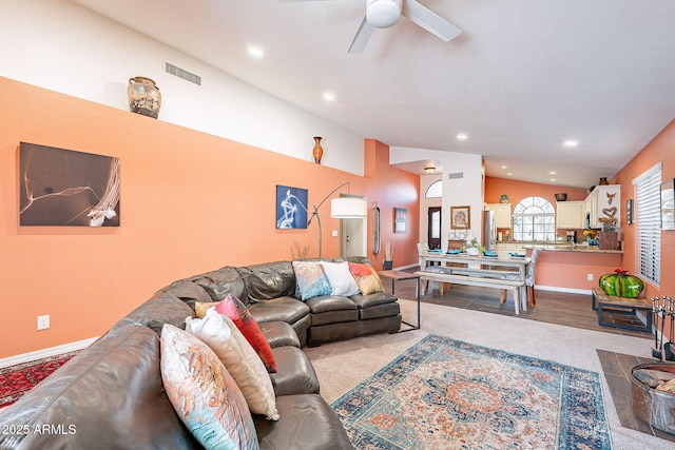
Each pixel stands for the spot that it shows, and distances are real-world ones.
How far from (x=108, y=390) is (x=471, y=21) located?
121 inches

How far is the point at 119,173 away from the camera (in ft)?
10.9

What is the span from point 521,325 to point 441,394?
92.7 inches

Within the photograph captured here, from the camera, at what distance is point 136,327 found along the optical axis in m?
1.20

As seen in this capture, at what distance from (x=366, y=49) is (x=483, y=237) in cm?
572

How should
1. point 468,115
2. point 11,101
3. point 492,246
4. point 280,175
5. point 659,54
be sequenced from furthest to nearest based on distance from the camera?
point 492,246 > point 280,175 > point 468,115 > point 11,101 > point 659,54

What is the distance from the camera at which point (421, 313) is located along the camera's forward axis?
14.9 ft

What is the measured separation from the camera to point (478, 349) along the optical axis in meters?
3.24

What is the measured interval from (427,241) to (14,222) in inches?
389

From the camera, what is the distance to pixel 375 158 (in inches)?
301

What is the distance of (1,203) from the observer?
2.66 m

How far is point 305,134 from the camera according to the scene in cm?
592

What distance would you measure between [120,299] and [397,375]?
307 centimetres

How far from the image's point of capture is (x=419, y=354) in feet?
10.1

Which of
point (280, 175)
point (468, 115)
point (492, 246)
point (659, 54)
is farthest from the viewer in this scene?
point (492, 246)

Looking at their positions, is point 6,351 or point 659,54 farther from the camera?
point 6,351

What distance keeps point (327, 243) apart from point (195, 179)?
119 inches

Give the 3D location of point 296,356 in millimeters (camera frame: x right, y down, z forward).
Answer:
(-264, 856, 1961)

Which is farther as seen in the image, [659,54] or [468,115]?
[468,115]

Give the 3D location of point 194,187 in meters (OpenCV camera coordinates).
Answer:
(-1.91, -0.51, 4.04)

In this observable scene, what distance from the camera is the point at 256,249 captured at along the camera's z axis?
4.92m

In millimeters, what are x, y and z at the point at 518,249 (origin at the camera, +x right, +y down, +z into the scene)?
(4629, 621, 7727)

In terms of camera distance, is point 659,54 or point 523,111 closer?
point 659,54
